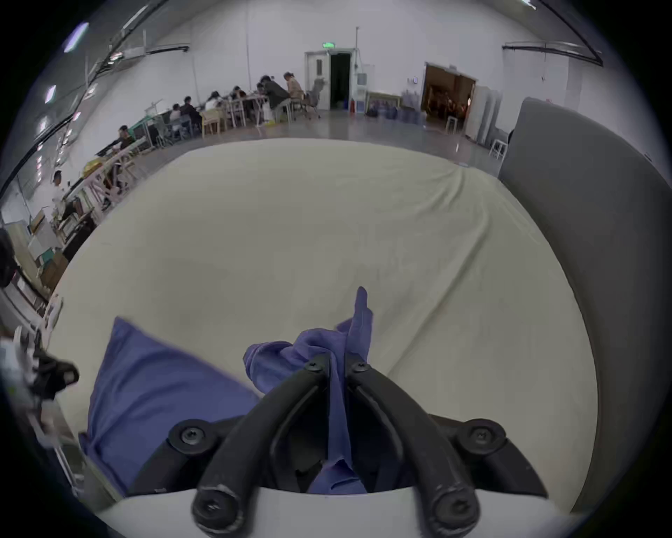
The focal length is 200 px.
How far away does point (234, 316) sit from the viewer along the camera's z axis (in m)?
0.275

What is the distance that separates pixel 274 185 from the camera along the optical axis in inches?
20.90

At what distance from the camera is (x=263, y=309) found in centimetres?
28.6

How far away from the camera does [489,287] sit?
31.6 centimetres

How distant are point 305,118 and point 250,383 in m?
5.343

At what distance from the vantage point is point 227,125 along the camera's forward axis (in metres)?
3.686

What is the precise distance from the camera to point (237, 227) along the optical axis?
0.408 m

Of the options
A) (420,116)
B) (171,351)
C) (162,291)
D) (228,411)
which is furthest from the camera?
(420,116)

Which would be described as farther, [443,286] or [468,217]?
[468,217]

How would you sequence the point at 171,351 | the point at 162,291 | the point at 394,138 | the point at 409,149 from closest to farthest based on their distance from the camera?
the point at 171,351, the point at 162,291, the point at 409,149, the point at 394,138

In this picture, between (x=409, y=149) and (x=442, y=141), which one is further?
(x=442, y=141)

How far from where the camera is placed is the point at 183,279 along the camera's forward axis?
12.33 inches

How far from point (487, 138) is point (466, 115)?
1245 mm

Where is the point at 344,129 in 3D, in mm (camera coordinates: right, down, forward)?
(163, -2647, 3172)

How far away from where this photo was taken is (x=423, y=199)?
19.70 inches

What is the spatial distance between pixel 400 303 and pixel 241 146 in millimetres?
1079

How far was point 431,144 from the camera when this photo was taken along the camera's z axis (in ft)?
9.789

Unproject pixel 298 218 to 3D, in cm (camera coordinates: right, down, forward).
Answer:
(-8.3, -11.2, 42.5)

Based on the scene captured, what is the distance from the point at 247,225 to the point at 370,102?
19.774 ft

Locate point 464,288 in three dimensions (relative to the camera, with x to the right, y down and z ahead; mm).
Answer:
(237, 35, 316)

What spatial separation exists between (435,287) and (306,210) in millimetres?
322

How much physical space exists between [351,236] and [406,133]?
435.2 centimetres

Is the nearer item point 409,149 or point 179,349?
point 179,349
